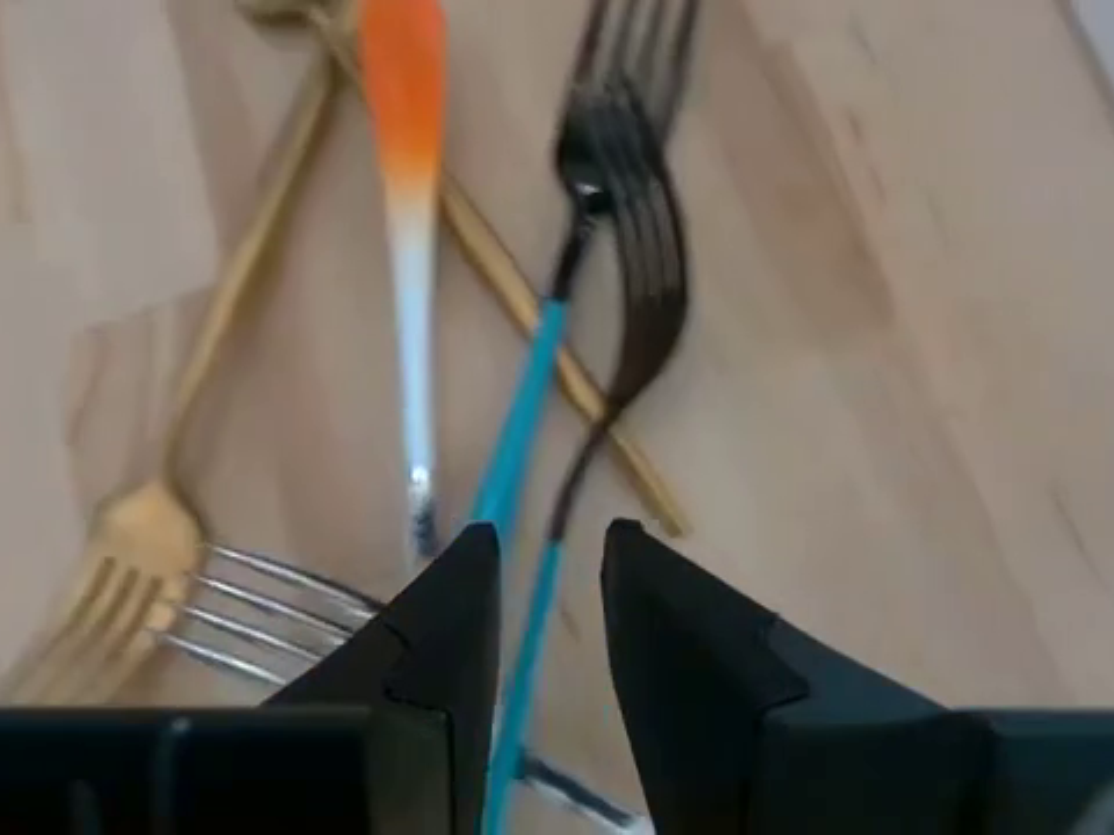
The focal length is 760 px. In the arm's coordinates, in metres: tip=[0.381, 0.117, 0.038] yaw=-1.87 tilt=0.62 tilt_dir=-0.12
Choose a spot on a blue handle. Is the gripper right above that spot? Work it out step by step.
Blue handle: at (534, 627)
Going straight down, the gripper lands at: (566, 567)
Offset right in the image ≈ -0.007 m
Offset up in the image ≈ -0.012 m
Image right, in the arm's axes = (cos(yaw), sin(yaw)) = (cos(-1.87), sin(-1.87)) = (-0.295, -0.956)
Image up, in the arm's axes = (-sin(yaw), cos(yaw)) = (0.956, -0.295)
Move = offset right × image right + offset up × image up = -0.007 × (-0.295, -0.956) + (-0.012) × (0.956, -0.295) = (-0.009, 0.010) m
New position = tip + move = (0.381, 0.117) + (-0.009, 0.010) = (0.372, 0.127) m
Distance to move = √((-0.009)² + 0.010²) = 0.013 m
Lined up (within 0.02 m)? 0.013 < 0.02, so yes
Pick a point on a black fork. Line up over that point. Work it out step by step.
Black fork: at (618, 128)
Going straight down, the gripper lands at: (566, 567)
Offset right in the image ≈ 0.014 m
Offset up in the image ≈ 0.100 m
Image right, in the arm's axes = (cos(yaw), sin(yaw)) = (cos(-1.87), sin(-1.87)) = (-0.295, -0.956)
Image up, in the arm's axes = (-sin(yaw), cos(yaw)) = (0.956, -0.295)
Move = offset right × image right + offset up × image up = 0.014 × (-0.295, -0.956) + 0.100 × (0.956, -0.295) = (0.091, -0.043) m
New position = tip + move = (0.381, 0.117) + (0.091, -0.043) = (0.472, 0.074) m
Distance to move = √(0.091² + (-0.043)²) = 0.101 m
Lined up before moving (within 0.02 m)? 0.101 ≥ 0.02, so no
